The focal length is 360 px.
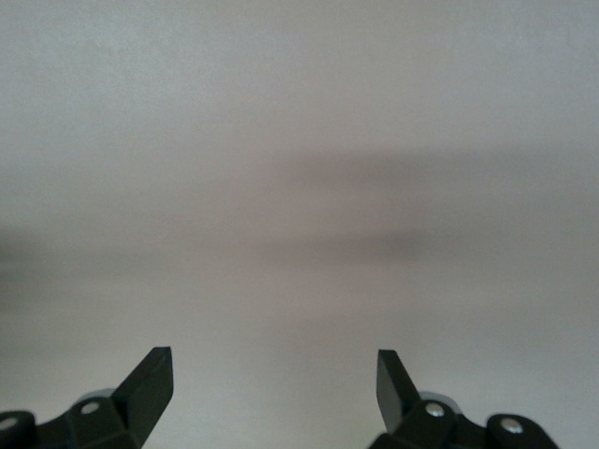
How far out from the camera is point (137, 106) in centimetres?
35.9

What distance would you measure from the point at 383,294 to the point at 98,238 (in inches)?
13.24

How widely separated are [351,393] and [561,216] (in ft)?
1.122

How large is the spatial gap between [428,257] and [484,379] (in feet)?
0.690

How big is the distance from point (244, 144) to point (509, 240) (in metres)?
0.324

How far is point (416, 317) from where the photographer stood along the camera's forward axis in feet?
1.490

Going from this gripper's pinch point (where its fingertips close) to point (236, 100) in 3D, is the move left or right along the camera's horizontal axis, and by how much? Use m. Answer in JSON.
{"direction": "left", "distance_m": 0.055}

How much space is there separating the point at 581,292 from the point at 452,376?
19.4cm

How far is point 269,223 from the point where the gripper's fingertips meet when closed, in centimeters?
25.1

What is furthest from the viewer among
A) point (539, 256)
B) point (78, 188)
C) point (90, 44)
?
point (539, 256)

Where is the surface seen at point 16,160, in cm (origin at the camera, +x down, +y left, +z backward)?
(-6.8, 29.6, -37.2)

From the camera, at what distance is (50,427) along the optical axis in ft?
0.346

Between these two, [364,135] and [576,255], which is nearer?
[364,135]

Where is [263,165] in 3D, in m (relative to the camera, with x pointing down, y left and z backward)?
(-0.064, 0.041, -0.384)

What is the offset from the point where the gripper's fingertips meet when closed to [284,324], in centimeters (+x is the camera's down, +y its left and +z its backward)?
(6.2, 1.1, -28.6)

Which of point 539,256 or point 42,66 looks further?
point 539,256

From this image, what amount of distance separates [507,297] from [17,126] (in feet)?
1.913

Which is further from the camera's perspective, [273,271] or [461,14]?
[273,271]

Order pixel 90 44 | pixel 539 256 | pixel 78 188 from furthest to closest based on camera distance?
1. pixel 539 256
2. pixel 78 188
3. pixel 90 44

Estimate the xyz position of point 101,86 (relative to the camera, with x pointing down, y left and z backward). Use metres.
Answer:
(-0.137, 0.197, -0.352)

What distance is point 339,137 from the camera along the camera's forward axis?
1.237ft

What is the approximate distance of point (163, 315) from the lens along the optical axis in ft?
1.443

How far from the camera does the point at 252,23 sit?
1.112ft

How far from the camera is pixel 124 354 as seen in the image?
0.457 metres

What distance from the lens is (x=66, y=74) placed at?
34.7cm

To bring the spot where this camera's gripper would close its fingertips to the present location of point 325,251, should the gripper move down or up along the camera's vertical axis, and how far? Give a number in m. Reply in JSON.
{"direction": "up", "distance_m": 0.031}

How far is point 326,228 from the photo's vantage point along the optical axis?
0.410m
